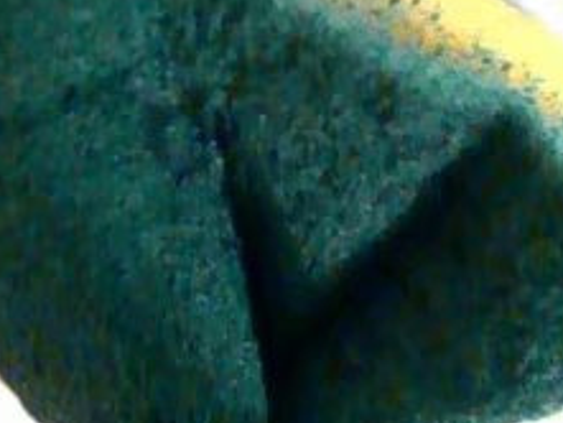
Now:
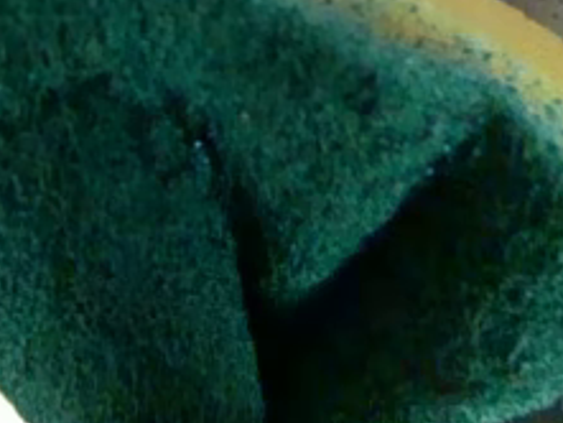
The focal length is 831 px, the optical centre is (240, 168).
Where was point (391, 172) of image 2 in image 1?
moved
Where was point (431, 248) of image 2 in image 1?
on the gripper
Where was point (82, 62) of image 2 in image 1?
moved
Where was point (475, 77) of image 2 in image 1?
moved
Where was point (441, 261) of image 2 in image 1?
on the gripper
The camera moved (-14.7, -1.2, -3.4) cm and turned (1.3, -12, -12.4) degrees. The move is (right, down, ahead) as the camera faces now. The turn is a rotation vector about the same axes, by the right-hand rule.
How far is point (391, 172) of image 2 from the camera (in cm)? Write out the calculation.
Match in image 1: it moved, so can't triangulate
Estimated depth ≈ 6.7 cm
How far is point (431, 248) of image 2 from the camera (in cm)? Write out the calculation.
Match in image 1: it moves with the camera, so can't triangulate
Estimated depth ≈ 6.8 cm
